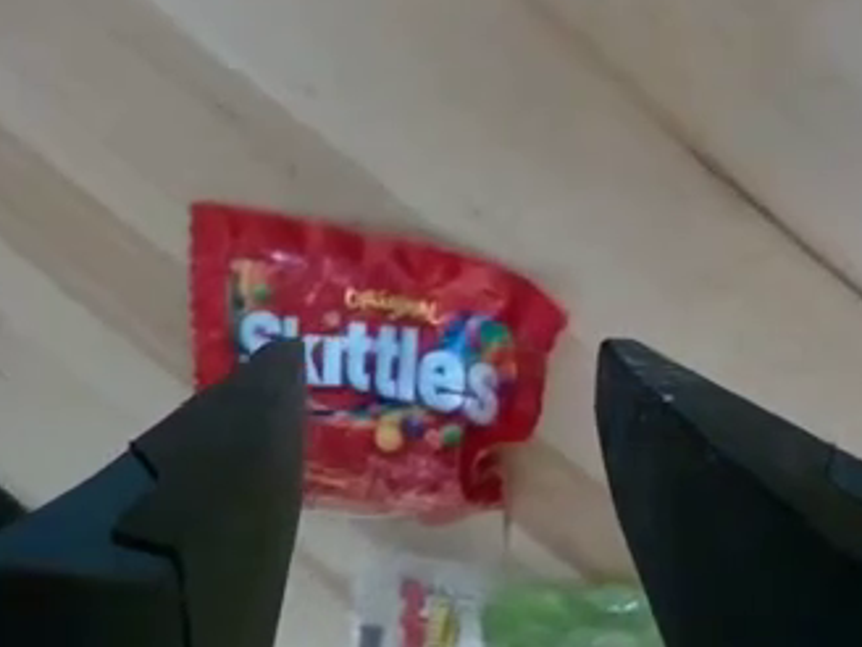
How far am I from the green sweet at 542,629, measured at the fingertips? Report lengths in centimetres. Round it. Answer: Distance is 10 centimetres.
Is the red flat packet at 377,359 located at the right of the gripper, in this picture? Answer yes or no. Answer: No.
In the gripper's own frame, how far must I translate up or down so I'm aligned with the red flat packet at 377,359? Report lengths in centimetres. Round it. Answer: It's 2 centimetres down.
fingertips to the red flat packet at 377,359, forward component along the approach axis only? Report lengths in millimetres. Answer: Estimated 46 millimetres.
